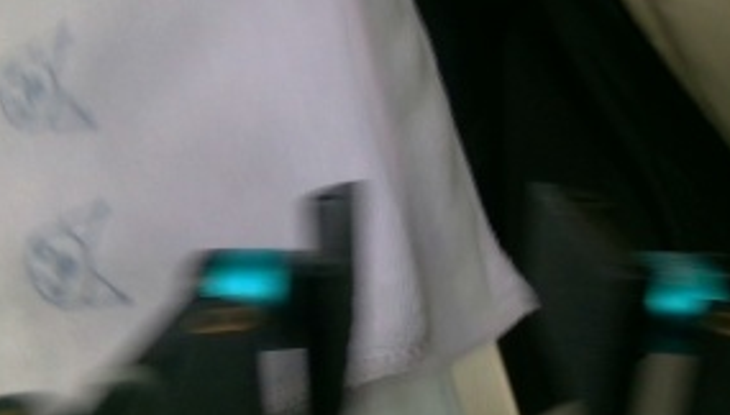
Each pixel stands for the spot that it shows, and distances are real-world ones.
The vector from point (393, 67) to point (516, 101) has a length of 13 centimetres.
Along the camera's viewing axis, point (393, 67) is 18 centimetres out.
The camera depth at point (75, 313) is 17 centimetres.
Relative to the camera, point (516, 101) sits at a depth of 29 centimetres.
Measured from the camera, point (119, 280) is 17 centimetres away.
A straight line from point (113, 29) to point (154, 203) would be 6 centimetres long.
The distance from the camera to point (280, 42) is 18 centimetres.
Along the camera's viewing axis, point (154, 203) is 17 centimetres out.
